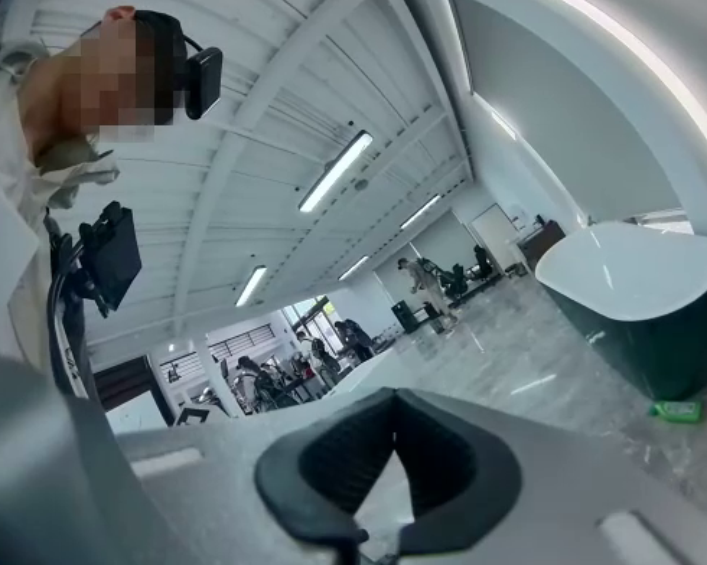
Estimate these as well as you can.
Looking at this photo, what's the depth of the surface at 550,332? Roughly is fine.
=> 1.4 m
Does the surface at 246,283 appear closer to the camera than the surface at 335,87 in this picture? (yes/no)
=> No
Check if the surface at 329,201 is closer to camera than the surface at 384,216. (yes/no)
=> Yes
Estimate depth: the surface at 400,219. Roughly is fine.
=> 4.5 m
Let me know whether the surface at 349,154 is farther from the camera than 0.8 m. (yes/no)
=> Yes
